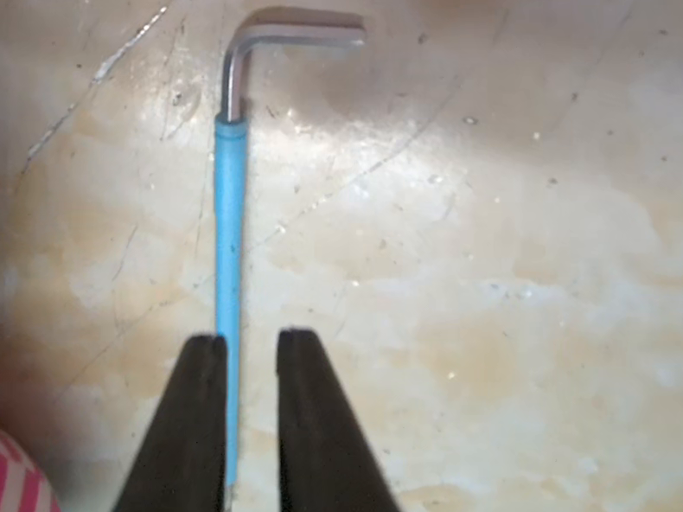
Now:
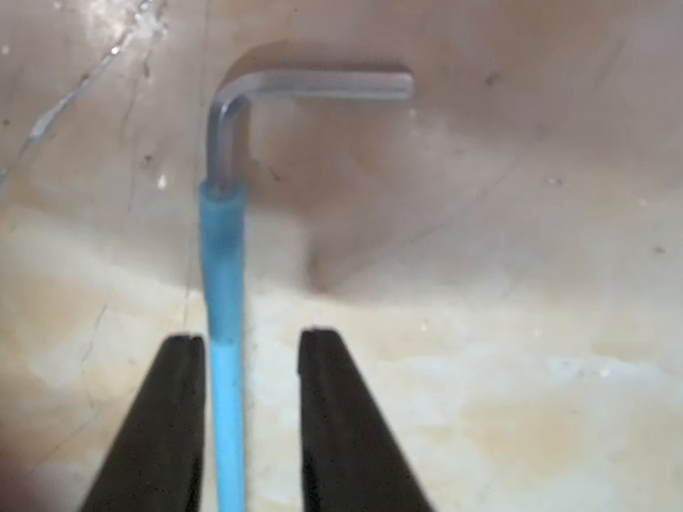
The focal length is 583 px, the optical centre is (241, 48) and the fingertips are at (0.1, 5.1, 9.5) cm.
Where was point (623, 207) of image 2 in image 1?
[523, 143]
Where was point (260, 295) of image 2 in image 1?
[256, 217]
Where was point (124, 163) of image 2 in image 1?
[161, 101]
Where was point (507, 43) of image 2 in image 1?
[430, 11]
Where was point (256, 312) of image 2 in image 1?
[253, 233]
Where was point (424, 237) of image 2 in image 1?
[379, 166]
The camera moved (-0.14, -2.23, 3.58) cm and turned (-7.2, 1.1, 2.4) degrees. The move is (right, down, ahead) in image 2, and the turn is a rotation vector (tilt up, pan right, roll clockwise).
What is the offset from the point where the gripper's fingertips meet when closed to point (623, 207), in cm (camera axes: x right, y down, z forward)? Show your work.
Match in image 1: (523, 143)
Lens distortion: small
Corrected for the turn = (523, 143) rotated by (7.2, -1.1, -2.4) degrees = (508, 57)
Shift in y = 57 - 207 = -150 px
Pixels from centre = 57 - 48 = 9 px
Depth = (focal length · move down - pixels from centre · move ahead) / shift = (583 · (-2.23) - 9 · 3.58) / (-150) = (-1300.09 - 32.22) / (-150) = -1332.31 / (-150) = 8.9 cm
Right of the camera = (x - centre x) · depth / focal length = (623 - 241) · 8.9 / 583 = 5.8 cm
Down from the camera = (y - centre y) · depth / focal length = (207 - 48) · 8.9 / 583 = 2.4 cm
Offset = (right, down, depth) - fingertips = (5.8, 2.4, 8.9) - (0.1, 5.1, 9.5) = (5.7, -2.7, -0.6) cm
Is that point where the fingertips would close? no
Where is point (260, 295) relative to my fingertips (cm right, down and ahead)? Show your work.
Match in image 1: (256, 217)
Lens distortion: small
Corrected for the turn = (256, 217) rotated by (7.2, -1.1, -2.4) degrees = (250, 139)
Shift in y = 139 - 295 = -156 px
Pixels from centre = 139 - 48 = 91 px
Depth = (focal length · move down - pixels from centre · move ahead) / shift = (583 · (-2.23) - 91 · 3.58) / (-156) = (-1300.09 - 325.78) / (-156) = -1625.87 / (-156) = 10.4 cm
Right of the camera ≈ 0.3 cm
Down from the camera ≈ 4.1 cm
Offset = (right, down, depth) - fingertips = (0.3, 4.1, 10.4) - (0.1, 5.1, 9.5) = (0.2, -1.0, 0.9) cm
Is that point where the fingertips would close? maybe
